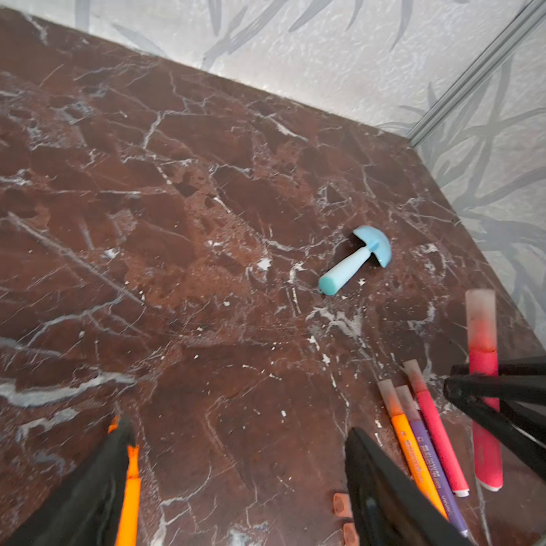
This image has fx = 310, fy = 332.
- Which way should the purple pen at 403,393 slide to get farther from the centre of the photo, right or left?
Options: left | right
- right
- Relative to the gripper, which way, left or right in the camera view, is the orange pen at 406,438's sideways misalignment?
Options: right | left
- right
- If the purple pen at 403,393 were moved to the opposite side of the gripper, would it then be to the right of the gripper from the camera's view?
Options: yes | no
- no
